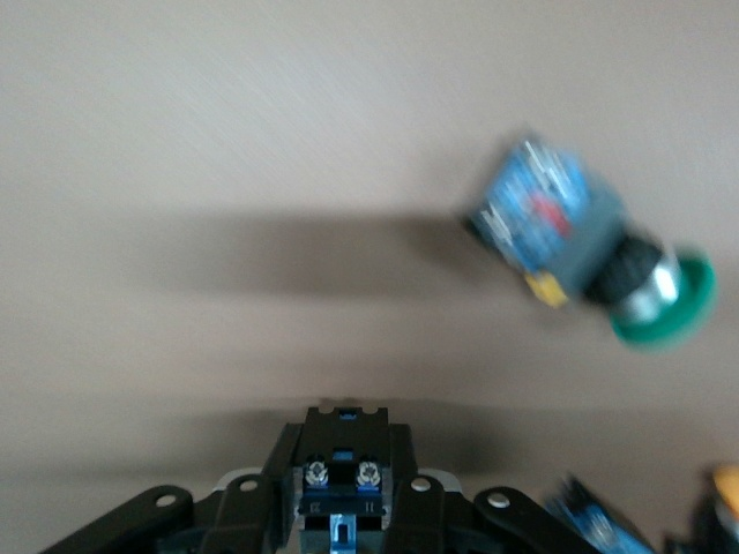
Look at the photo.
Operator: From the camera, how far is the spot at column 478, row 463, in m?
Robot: Roughly 0.186 m
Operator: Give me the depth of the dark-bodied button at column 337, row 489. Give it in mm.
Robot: Roughly 129 mm
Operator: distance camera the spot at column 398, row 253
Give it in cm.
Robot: Roughly 16.5 cm
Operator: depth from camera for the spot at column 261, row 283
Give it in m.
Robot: Roughly 0.163 m
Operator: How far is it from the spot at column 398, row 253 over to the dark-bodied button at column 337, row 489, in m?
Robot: Roughly 0.082 m
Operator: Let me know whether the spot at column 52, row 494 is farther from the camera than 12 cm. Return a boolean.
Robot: True
